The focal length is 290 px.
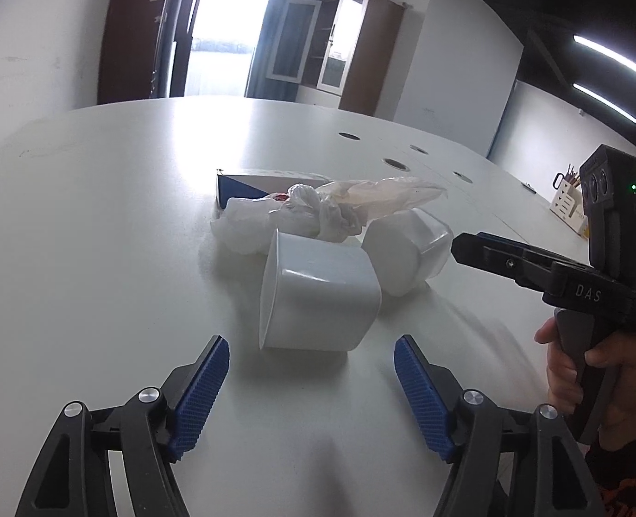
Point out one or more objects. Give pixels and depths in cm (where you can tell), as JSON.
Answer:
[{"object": "desk organiser", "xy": [569, 199]}, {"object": "white table", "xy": [75, 240], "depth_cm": 18.6}, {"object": "white plastic tub", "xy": [318, 305], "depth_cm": 14.2}, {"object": "crumpled clear plastic bag", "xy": [353, 204]}]

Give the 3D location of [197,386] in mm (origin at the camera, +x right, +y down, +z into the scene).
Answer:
(-41, 43, 84)

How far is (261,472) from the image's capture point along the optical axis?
105 millimetres

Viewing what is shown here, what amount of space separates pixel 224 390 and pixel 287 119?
2.365ft

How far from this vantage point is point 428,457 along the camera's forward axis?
4.94 inches

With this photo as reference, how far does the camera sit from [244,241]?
20.0 centimetres

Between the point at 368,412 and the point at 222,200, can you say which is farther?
the point at 222,200

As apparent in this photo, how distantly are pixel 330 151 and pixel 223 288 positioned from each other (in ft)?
1.37

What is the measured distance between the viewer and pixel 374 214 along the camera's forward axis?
20.2cm

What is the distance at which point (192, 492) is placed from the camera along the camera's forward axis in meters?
0.09

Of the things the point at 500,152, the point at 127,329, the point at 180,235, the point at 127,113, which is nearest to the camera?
the point at 127,329

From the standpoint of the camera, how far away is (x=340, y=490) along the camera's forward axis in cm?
10.4

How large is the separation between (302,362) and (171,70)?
3.32 metres

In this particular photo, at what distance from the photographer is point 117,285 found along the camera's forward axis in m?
0.17

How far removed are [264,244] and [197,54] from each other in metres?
3.39

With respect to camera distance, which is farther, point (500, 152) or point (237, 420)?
point (500, 152)

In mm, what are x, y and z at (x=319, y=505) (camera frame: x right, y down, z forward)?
(2, 115, 96)

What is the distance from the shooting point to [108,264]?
7.06 inches
